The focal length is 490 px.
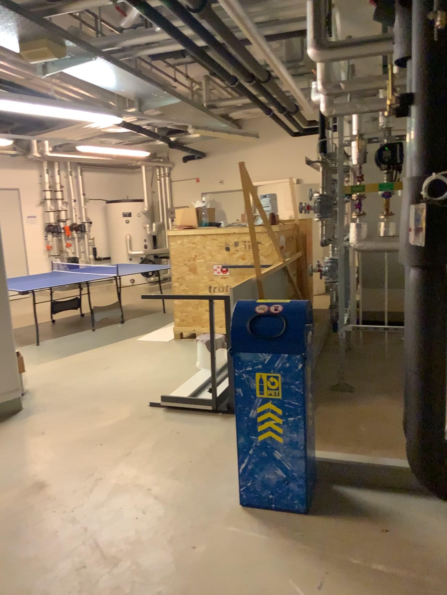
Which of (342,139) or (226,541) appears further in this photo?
(342,139)

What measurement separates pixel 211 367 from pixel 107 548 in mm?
2114

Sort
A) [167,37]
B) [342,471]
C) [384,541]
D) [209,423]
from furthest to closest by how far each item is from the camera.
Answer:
1. [167,37]
2. [209,423]
3. [342,471]
4. [384,541]

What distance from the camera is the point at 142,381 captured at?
4613mm

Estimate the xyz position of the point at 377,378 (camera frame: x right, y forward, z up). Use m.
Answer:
(1.36, 4.32, -0.77)

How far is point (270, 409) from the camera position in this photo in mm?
2479

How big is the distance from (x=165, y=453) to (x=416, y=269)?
200cm

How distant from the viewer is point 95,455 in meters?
3.20

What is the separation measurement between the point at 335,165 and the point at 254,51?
1082 mm

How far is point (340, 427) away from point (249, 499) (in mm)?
1096

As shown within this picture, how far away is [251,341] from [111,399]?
2136 millimetres

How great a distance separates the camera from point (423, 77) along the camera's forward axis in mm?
1842

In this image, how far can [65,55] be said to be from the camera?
3.98 meters

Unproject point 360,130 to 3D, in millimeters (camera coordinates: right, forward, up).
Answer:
(1008, 3588, 1174)

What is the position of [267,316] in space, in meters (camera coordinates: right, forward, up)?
(0.23, 2.45, -0.13)

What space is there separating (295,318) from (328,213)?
6.15 ft

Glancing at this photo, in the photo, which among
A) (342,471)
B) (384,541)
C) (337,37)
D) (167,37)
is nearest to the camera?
(384,541)

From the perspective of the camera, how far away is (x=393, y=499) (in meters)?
2.57

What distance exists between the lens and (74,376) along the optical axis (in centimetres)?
479

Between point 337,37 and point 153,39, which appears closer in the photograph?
point 337,37

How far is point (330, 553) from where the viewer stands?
2.22 m

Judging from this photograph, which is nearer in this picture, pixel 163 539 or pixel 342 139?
pixel 163 539

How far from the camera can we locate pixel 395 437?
10.6ft
